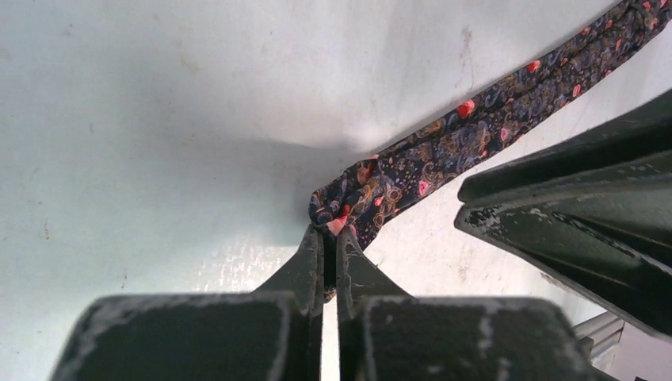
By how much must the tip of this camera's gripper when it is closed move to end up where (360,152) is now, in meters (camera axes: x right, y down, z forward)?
(0.015, -0.038, 0.034)

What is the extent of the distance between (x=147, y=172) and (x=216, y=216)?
0.105 ft

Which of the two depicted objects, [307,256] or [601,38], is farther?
[601,38]

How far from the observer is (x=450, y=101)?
0.218 meters

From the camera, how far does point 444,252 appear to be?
0.815 feet

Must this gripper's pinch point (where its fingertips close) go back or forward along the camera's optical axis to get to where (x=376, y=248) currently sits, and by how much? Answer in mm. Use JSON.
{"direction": "forward", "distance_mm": 56}

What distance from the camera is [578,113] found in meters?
0.339

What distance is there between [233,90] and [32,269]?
0.092 meters

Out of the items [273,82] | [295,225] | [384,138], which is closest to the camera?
[273,82]

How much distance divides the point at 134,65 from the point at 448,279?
0.238m

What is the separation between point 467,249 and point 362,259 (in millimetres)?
195

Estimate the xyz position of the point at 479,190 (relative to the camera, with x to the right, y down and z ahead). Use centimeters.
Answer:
(6.0, 0.0, 14.4)

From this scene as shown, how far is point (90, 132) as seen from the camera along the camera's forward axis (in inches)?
4.43

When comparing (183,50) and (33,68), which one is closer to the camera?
(33,68)

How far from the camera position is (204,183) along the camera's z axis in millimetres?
138

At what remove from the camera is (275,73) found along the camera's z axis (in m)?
0.146

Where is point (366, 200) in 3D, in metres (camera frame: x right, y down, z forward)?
(0.013, 0.004, 0.158)

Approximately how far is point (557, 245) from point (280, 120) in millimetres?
122

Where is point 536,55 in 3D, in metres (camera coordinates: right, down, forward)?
(0.157, -0.108, 0.267)

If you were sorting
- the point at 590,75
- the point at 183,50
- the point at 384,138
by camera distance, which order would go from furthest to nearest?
the point at 590,75 → the point at 384,138 → the point at 183,50

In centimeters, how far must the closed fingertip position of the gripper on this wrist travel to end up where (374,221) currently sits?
3.1

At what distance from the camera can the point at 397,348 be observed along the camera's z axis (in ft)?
0.104

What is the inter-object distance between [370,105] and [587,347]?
55.9 centimetres

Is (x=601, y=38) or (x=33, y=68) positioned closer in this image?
(x=33, y=68)

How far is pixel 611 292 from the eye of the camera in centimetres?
12.3

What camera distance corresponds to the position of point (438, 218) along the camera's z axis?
0.776 ft

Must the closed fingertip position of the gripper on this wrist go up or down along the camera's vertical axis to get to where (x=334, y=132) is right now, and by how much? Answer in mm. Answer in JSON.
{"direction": "up", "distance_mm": 47}
